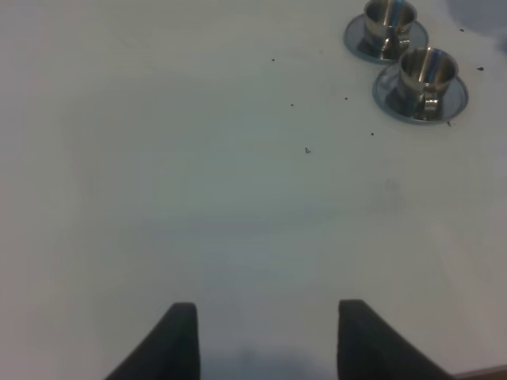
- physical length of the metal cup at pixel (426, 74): 0.08 metres.
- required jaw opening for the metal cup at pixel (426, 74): 0.05 metres.
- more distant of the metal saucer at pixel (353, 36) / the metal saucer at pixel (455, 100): The metal saucer at pixel (353, 36).
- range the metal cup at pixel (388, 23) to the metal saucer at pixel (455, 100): 0.14 metres.
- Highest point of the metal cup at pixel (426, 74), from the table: 0.04 metres.
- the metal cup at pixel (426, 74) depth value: 0.54 metres.
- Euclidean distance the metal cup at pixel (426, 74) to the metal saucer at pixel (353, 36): 0.12 metres.
